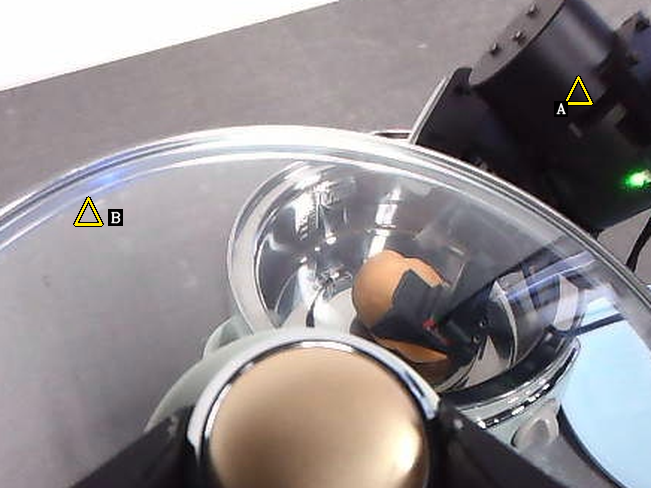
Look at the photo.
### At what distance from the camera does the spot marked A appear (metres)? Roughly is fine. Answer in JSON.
{"answer_m": 0.30}

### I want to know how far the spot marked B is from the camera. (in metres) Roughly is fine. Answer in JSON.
{"answer_m": 0.19}

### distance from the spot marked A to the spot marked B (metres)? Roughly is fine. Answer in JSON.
{"answer_m": 0.21}

